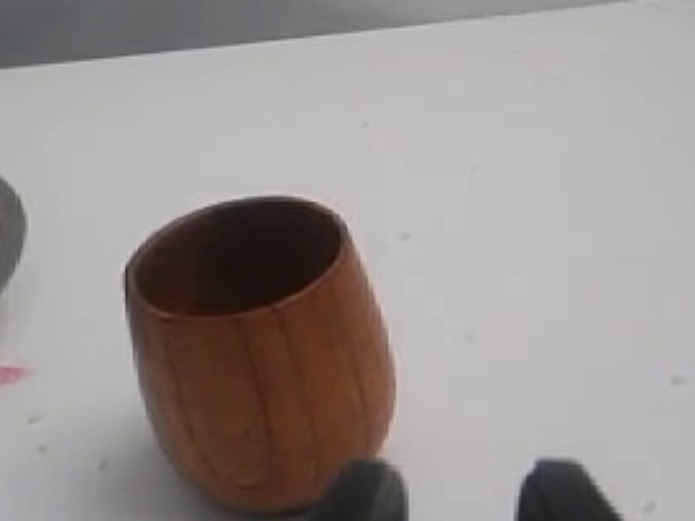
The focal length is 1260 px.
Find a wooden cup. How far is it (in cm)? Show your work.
Position in the image: (259, 340)
Edge pixels: (142, 385), (380, 326)
Size in pixels = √((380 − 142)² + (385 − 326)²) = 245 px
Real size ≈ 7.1 cm
Distance from the camera = focal length × real size / size in pixels = 1260 × 7.1 / 245 = 36.5 cm
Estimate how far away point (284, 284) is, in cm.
40.2
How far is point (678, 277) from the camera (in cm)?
46.7
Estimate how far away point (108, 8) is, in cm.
75.5
